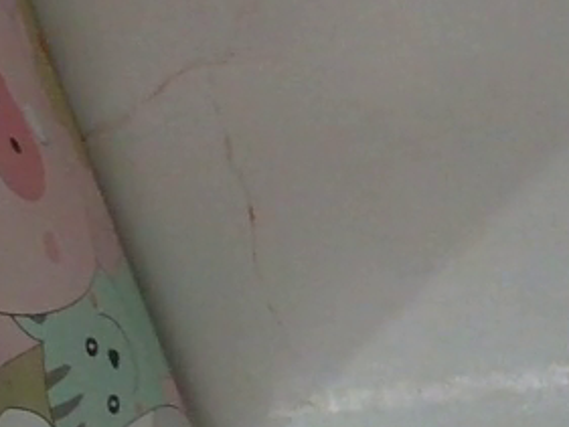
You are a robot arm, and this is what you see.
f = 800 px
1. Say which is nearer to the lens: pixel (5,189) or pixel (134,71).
pixel (5,189)
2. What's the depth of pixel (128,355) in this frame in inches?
6.8 in
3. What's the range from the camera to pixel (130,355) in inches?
6.9 in
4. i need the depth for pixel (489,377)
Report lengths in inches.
6.8 in
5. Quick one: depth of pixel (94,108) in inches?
7.3 in
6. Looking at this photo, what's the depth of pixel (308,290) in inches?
7.1 in
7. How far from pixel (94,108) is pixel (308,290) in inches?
2.5 in
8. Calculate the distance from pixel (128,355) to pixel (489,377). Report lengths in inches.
3.1 in
